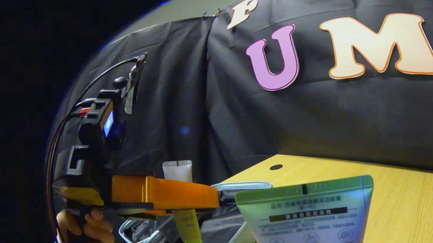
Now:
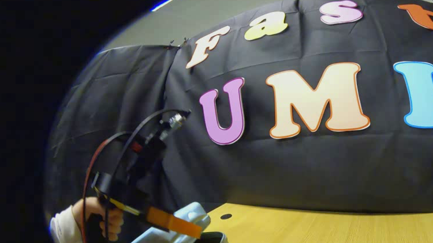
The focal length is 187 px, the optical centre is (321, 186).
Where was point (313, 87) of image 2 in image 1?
[376, 31]
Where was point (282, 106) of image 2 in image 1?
[341, 47]
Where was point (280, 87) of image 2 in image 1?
[337, 31]
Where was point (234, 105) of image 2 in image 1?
[286, 50]
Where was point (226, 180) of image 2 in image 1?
[278, 129]
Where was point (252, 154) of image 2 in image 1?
[307, 98]
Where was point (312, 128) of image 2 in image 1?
[379, 68]
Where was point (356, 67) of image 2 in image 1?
[418, 18]
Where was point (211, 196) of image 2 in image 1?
[261, 148]
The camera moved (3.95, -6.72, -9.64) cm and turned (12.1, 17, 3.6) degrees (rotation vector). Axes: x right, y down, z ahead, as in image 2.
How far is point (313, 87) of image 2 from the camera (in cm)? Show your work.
Match in image 1: (376, 31)
Lens distortion: too large to triangulate
Estimated depth ≈ 59.3 cm
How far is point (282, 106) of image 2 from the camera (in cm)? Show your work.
Match in image 1: (341, 47)
Lens distortion: too large to triangulate
Estimated depth ≈ 62.2 cm
